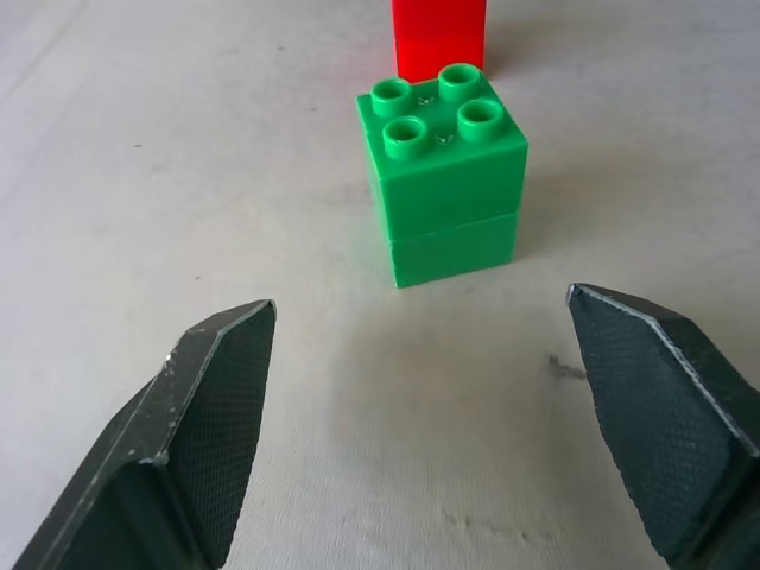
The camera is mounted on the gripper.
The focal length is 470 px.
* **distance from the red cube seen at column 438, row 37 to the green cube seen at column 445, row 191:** 8.0 cm.
